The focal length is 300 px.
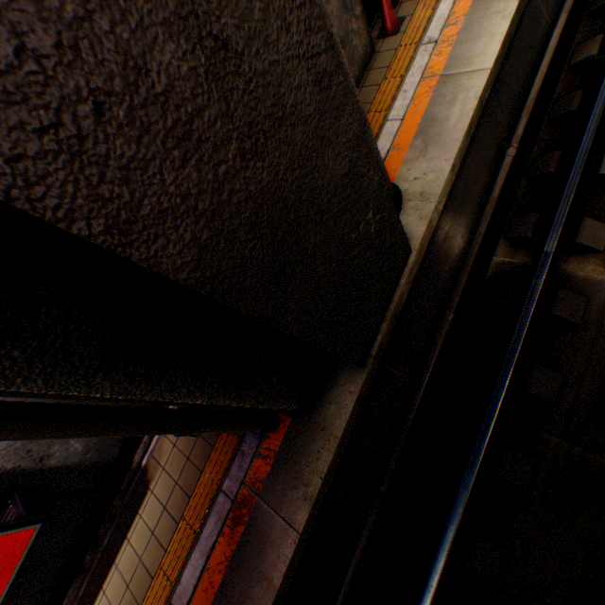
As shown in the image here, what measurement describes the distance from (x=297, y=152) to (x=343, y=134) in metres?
0.48

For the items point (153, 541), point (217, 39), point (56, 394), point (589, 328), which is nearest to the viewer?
point (217, 39)

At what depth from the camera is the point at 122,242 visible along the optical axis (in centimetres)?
109

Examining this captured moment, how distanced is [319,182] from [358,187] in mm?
503

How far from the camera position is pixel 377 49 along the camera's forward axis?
16.5 ft

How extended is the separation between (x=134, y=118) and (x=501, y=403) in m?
4.30

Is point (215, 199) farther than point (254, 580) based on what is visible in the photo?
No

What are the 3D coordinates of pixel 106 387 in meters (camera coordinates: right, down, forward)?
(-1.07, 0.46, 1.66)

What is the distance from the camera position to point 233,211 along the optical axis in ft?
4.70

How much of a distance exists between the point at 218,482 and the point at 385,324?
2.86 metres

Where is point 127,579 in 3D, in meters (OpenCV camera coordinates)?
(-2.32, 3.67, 4.00)

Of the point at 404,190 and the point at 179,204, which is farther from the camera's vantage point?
the point at 404,190

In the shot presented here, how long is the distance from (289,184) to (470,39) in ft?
15.1

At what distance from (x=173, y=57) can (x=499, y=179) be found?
4740 mm

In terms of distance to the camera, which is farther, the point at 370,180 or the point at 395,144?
the point at 395,144

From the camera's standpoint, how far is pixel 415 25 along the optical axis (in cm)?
478

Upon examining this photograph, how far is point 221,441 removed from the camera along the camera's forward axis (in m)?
3.99

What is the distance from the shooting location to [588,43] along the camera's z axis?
178 inches

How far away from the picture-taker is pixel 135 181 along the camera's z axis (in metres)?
1.07

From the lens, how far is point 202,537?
368 centimetres

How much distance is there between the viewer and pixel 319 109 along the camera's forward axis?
5.57 ft

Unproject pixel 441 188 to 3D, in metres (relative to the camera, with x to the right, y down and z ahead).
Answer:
(1.71, -1.39, 3.70)

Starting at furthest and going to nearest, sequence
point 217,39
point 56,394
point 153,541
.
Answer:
point 153,541 → point 56,394 → point 217,39
